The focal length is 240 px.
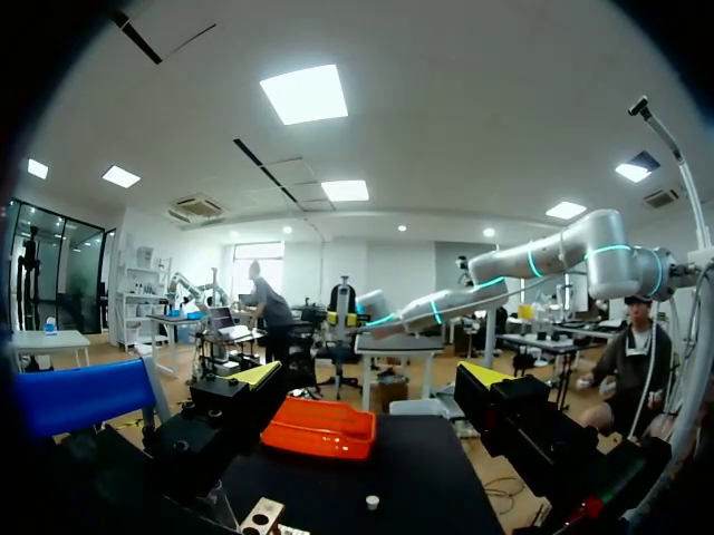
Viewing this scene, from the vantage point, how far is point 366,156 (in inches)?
92.23

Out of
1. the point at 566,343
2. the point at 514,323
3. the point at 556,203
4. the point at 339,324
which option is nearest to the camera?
the point at 339,324

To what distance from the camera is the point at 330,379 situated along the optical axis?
2787 millimetres

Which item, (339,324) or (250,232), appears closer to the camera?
(339,324)

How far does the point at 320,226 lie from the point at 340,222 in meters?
0.49

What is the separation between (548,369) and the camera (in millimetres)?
2870

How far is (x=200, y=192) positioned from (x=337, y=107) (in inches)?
101.53

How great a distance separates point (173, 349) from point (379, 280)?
14.084 feet

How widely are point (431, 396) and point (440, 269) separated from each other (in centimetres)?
362.7

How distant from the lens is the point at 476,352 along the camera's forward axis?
4378 millimetres

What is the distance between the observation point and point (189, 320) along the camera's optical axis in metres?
2.45

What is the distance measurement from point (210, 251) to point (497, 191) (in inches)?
245.79

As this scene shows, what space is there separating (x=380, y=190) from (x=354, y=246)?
2378 mm

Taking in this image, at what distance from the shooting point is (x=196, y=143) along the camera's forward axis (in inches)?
64.71

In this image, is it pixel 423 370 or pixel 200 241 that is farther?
pixel 200 241

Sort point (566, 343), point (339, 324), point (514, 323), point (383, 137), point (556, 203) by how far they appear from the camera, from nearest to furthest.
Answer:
point (339, 324), point (566, 343), point (383, 137), point (556, 203), point (514, 323)

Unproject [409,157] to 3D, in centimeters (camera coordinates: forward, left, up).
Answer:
(233.6, -45.6, 133.7)

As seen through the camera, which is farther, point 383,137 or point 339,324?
point 383,137

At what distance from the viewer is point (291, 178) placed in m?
2.77

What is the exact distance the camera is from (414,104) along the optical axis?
1.51 m

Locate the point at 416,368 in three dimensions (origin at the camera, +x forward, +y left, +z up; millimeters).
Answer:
(3606, -781, -1450)

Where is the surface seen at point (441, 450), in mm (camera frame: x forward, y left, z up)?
(453, -180, -425)

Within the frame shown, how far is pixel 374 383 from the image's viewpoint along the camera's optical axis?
251.7cm
